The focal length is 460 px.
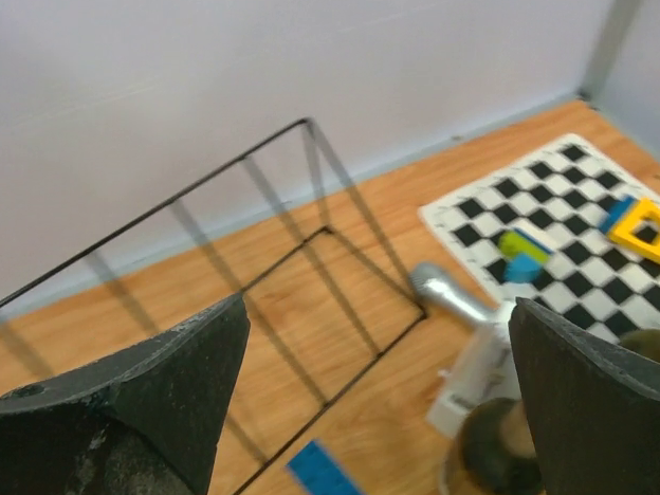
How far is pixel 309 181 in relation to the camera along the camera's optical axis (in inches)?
28.64

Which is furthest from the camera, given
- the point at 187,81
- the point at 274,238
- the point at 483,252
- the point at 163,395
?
the point at 274,238

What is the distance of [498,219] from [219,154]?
16.01 inches

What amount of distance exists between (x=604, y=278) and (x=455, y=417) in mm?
306

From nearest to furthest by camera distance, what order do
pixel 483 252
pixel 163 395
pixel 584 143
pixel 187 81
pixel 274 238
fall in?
pixel 163 395 < pixel 187 81 < pixel 483 252 < pixel 274 238 < pixel 584 143

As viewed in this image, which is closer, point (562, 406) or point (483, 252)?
point (562, 406)

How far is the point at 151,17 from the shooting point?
1.557 ft

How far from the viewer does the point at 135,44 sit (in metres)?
0.49

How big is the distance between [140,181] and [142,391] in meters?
0.57

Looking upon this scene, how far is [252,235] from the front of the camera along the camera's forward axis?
27.21 inches

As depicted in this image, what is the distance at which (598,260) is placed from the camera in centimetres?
60.0

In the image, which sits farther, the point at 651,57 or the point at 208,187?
the point at 651,57

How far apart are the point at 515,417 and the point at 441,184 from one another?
0.49m

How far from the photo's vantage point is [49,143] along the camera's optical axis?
526 millimetres

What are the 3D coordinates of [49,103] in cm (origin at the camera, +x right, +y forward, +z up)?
(-28.2, 49.6, 14.6)

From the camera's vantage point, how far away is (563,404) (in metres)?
0.10

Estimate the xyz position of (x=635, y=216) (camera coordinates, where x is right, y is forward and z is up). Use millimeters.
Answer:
(435, 605, 45)

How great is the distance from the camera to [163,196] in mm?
636

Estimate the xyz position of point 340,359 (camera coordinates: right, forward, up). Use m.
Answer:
(0.014, 0.562, -0.137)

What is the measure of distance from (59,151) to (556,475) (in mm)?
578

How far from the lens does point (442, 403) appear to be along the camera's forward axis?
459 millimetres

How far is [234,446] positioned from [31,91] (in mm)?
418

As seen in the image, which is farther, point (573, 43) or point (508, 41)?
point (573, 43)
